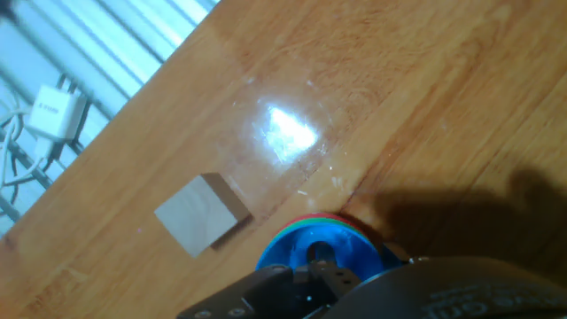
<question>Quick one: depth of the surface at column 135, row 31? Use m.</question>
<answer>0.371 meters</answer>
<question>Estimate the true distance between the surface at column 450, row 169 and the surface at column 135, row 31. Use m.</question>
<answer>0.308 meters</answer>
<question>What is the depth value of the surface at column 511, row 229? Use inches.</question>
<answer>13.4 inches</answer>
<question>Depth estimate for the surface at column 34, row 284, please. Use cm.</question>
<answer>37.6 centimeters</answer>
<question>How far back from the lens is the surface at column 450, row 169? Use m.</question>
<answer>0.344 meters</answer>
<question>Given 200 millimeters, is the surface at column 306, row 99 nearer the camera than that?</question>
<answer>No</answer>
